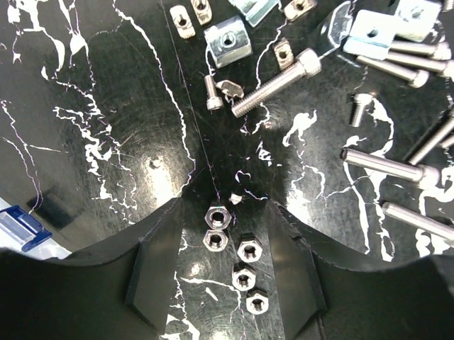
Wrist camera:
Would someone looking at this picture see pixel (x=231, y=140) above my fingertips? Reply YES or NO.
YES.
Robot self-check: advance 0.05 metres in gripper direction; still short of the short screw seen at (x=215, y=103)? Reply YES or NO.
NO
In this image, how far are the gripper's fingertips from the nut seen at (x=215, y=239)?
Measured from the fingertips, the nut seen at (x=215, y=239) is 0.026 metres away.
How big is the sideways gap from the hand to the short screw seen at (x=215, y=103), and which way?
Lining my fingers up with the short screw seen at (x=215, y=103) takes a sideways move of 0.005 metres left.
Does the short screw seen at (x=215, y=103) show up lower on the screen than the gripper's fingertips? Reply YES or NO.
NO.
